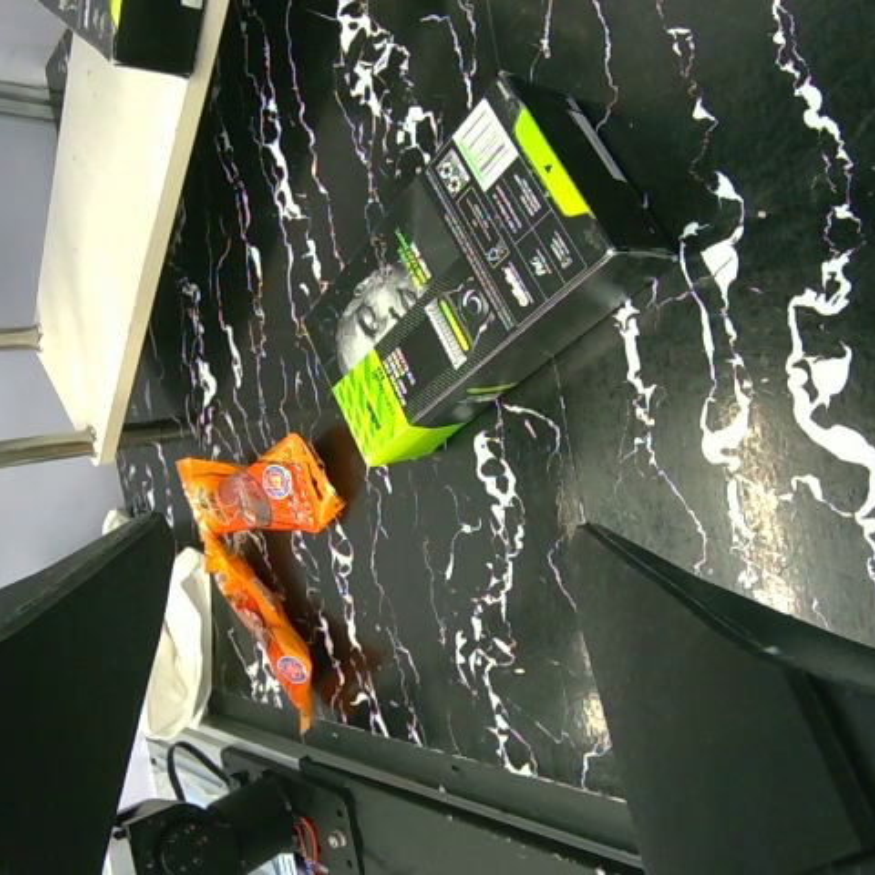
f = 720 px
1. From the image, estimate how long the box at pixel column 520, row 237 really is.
Around 18.5cm long.
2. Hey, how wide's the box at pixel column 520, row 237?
It measures about 10.7cm.
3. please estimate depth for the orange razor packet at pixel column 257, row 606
57.4cm.
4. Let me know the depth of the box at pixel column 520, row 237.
It's 30.2cm away.
